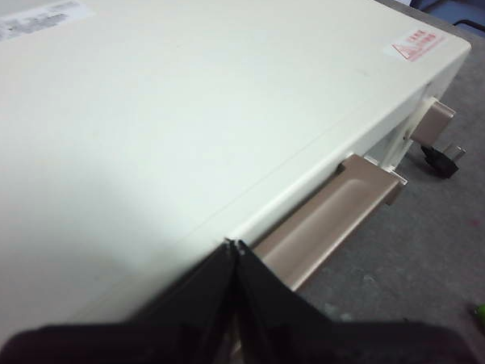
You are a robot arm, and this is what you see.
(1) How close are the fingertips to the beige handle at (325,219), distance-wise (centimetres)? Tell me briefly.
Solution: The beige handle at (325,219) is located 5.7 cm from the end effector's fingertips.
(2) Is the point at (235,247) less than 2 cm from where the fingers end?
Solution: yep
